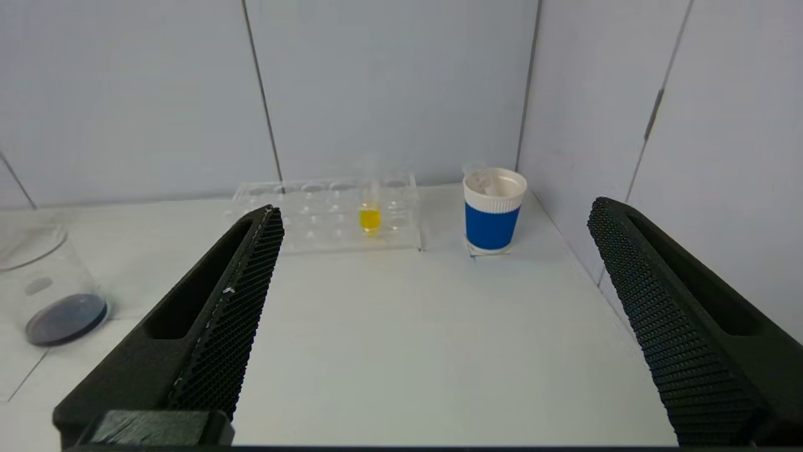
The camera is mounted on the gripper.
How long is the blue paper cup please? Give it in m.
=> 0.108 m
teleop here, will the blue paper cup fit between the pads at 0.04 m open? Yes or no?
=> no
